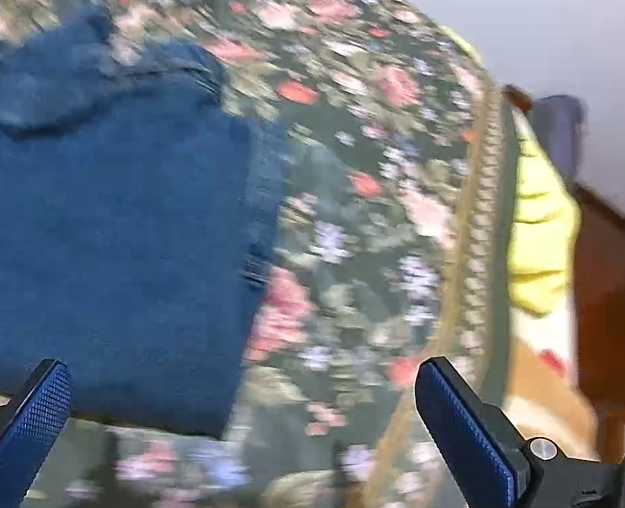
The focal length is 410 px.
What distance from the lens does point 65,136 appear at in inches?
9.42

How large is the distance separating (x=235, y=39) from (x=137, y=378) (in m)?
0.302

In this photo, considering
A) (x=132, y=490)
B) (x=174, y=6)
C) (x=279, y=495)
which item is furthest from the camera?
(x=174, y=6)

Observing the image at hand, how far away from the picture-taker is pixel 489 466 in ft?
0.234

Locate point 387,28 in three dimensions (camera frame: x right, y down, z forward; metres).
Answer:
(0.113, -0.303, 0.496)

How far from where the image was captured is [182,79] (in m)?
0.246

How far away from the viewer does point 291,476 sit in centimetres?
18.3

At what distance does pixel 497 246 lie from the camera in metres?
0.324

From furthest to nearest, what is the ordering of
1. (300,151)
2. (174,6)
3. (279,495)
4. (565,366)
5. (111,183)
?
(174,6) → (565,366) → (300,151) → (111,183) → (279,495)

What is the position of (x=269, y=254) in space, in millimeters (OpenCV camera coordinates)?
(-25, 0, 237)

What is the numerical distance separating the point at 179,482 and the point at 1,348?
0.399 ft

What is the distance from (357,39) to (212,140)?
0.315 meters

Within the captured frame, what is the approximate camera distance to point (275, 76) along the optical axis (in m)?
0.301

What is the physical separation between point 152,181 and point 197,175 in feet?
0.090

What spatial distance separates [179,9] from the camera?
1.411 ft

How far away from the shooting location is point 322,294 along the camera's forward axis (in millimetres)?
242

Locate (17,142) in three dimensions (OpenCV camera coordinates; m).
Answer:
(-0.219, -0.085, 0.243)

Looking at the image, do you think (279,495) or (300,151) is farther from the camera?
(300,151)

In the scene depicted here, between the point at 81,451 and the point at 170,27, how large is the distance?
41.8 cm

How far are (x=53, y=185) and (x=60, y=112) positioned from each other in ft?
0.217

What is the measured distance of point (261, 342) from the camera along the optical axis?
0.730 feet

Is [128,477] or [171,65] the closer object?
[128,477]

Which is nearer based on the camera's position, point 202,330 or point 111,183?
point 202,330
